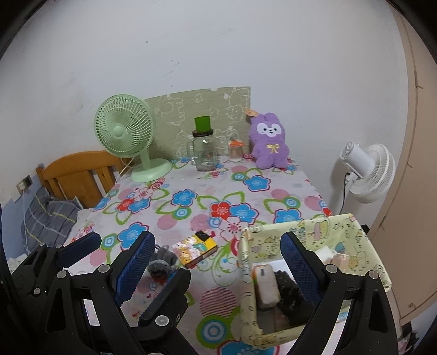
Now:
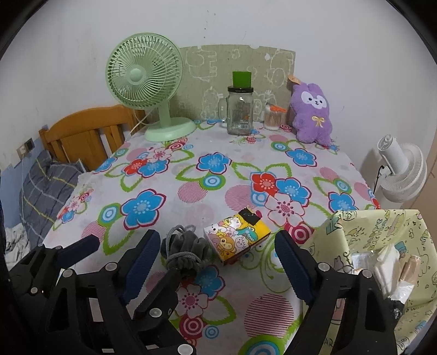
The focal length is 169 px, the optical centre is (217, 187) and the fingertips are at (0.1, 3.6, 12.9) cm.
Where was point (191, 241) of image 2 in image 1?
[163, 253]
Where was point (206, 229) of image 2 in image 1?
[173, 245]
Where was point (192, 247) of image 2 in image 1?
[163, 257]
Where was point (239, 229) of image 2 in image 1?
[194, 244]
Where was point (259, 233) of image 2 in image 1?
[208, 246]
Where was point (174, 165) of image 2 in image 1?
[155, 202]
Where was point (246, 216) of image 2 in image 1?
[200, 236]
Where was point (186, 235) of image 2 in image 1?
[160, 250]
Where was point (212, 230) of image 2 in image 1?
[176, 246]
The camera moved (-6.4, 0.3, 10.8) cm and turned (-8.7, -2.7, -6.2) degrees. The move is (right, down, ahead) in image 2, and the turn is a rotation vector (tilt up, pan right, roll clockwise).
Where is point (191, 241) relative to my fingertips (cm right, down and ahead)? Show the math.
Match in image 1: (163, 253)
Lens distortion: too large to triangulate
Depth by eye ≈ 19.0 cm
Right of the camera ≈ -3.0 cm
Down from the camera ≈ 6.4 cm
Offset = (right, down, depth) − fingertips = (-3.0, 6.4, 19.0) − (0.1, 3.6, 12.9) = (-3.1, 2.8, 6.1) cm
Is that point where the fingertips would close? no
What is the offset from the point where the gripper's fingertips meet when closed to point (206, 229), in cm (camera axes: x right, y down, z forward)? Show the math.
Match in image 1: (173, 245)
Lens distortion: too large to triangulate
Depth by eye ≈ 20.7 cm
Right of the camera ≈ -1.3 cm
Down from the camera ≈ 5.3 cm
Offset = (right, down, depth) − fingertips = (-1.3, 5.3, 20.7) − (0.1, 3.6, 12.9) = (-1.4, 1.7, 7.8) cm
Is that point where the fingertips would close? no
